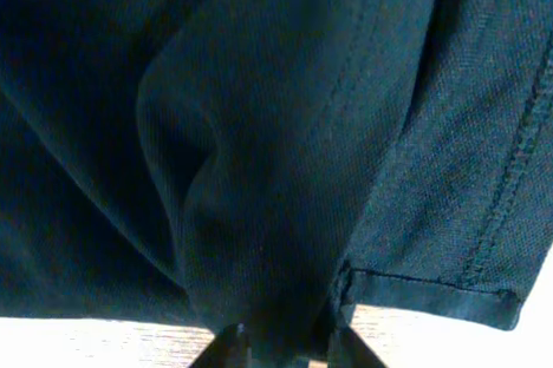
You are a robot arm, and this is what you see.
What's the image-vertical offset of the black garment located at x=267, y=170 from the gripper's line in the wrist camera in metres?
Up by 0.040 meters
how far left-right is the black garment located at x=267, y=170 relative to the hand
Use metres.
Left by 0.004 meters
How far away along the pointing direction is the black garment located at x=267, y=170 from the gripper fingertips in metres?
0.015 meters
